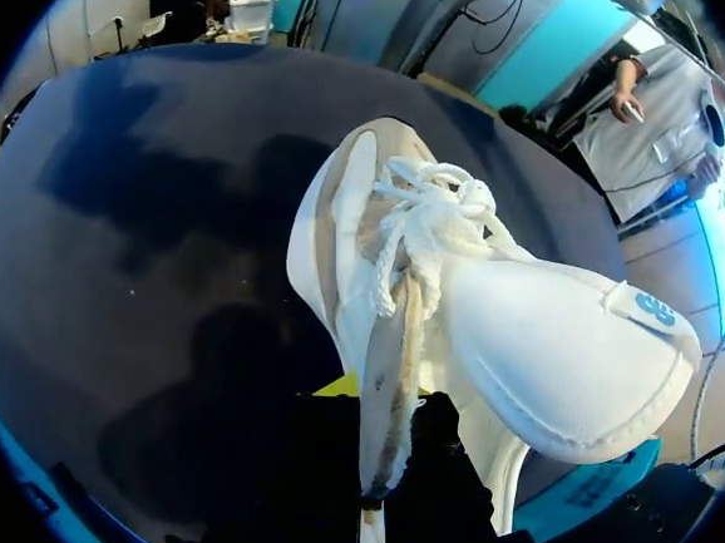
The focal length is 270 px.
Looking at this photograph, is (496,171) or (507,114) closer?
(496,171)

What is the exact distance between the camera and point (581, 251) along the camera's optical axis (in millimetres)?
379

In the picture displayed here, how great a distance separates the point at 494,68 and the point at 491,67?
1.47 inches

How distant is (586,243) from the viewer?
1.311 ft

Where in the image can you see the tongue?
(565, 347)

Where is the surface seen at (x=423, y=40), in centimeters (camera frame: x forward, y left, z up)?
(52.2, -16.3, 65.0)

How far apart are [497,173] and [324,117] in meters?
0.257

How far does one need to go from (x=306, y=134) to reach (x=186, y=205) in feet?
0.468

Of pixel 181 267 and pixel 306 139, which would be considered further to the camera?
pixel 306 139

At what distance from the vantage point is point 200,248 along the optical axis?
0.187m

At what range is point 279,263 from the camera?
20.5 cm

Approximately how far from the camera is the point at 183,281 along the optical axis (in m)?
0.176

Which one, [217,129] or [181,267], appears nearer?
[181,267]

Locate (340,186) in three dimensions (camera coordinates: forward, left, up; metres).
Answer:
(0.120, 0.010, 0.040)

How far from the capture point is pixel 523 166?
0.381 m

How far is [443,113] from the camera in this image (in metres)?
0.345

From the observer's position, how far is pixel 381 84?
0.322m

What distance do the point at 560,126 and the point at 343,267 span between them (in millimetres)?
2911
